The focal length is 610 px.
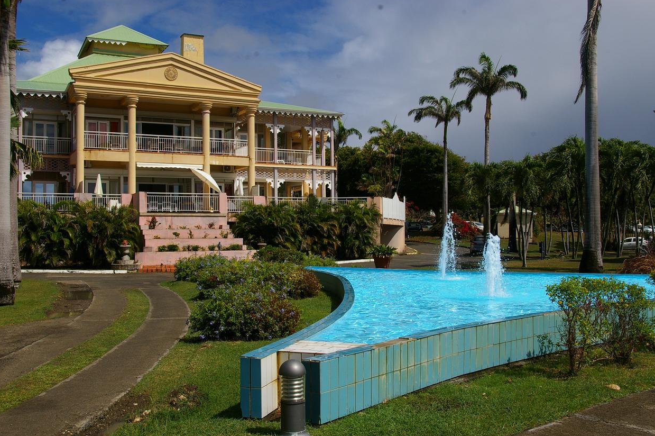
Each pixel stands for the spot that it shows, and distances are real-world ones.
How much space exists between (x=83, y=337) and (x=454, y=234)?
46470mm

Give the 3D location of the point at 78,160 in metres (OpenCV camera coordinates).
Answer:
(-12.64, -2.94, 30.98)

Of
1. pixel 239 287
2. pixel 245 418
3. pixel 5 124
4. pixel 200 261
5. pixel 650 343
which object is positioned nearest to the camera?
pixel 245 418

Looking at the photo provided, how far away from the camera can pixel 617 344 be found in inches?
328

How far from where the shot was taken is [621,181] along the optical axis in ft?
108

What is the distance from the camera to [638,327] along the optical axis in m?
8.27

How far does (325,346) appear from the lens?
23.8 ft

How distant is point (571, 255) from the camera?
39.5m

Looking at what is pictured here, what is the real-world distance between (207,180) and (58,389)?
23.8 m

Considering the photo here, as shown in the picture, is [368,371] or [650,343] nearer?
[368,371]

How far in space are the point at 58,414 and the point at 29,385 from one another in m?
1.41

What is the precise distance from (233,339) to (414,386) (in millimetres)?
4118

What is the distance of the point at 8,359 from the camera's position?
9080 mm

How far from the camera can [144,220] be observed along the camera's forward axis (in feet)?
86.3

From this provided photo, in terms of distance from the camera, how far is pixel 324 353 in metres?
6.66

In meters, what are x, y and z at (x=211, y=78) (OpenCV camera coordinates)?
(-6.48, -7.83, 34.18)

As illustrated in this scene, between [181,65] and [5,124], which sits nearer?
[5,124]

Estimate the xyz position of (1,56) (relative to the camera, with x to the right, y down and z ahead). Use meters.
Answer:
(-7.78, -3.85, 14.56)

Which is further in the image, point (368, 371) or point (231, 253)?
point (231, 253)

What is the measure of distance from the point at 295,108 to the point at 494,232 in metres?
24.2

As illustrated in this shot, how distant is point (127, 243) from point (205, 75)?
1333 cm

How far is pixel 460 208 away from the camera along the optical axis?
67.6 metres

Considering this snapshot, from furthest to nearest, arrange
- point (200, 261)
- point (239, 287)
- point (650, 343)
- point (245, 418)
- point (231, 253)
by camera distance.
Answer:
1. point (231, 253)
2. point (200, 261)
3. point (239, 287)
4. point (650, 343)
5. point (245, 418)
